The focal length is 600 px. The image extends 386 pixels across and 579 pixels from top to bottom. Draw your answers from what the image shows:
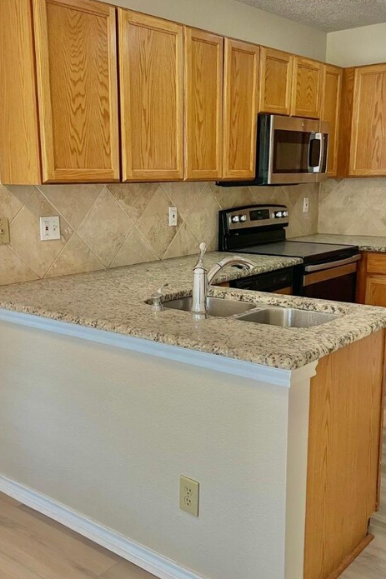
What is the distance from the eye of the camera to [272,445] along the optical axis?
5.46 feet

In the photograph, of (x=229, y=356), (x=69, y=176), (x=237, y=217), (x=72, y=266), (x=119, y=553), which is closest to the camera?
(x=229, y=356)

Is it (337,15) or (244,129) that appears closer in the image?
(244,129)

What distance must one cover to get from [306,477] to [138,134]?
177 cm

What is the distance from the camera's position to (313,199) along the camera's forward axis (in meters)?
4.92

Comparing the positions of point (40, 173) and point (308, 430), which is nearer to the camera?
point (308, 430)

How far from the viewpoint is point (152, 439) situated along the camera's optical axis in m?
1.99

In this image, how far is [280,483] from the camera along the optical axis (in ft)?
5.45

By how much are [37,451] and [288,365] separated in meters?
1.36

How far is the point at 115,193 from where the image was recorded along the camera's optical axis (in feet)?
10.6

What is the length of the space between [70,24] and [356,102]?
8.27 ft

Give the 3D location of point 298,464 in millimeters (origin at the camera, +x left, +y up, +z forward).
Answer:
(-299, -499, 1683)

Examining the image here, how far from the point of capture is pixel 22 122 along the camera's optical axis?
2.48m

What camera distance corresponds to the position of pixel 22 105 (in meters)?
2.45

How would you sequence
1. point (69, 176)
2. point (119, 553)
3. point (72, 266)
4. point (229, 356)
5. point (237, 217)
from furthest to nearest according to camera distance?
1. point (237, 217)
2. point (72, 266)
3. point (69, 176)
4. point (119, 553)
5. point (229, 356)

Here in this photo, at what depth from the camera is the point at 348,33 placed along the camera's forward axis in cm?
461

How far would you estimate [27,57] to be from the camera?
238cm

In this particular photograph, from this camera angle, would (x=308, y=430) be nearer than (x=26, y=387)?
Yes

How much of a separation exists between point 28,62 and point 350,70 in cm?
272

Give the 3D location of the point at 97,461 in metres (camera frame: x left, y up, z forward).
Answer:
(0.35, -0.64, 2.20)

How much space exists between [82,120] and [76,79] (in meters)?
0.16

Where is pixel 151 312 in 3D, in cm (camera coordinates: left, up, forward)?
(14, -8, 210)

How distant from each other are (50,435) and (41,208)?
108 cm
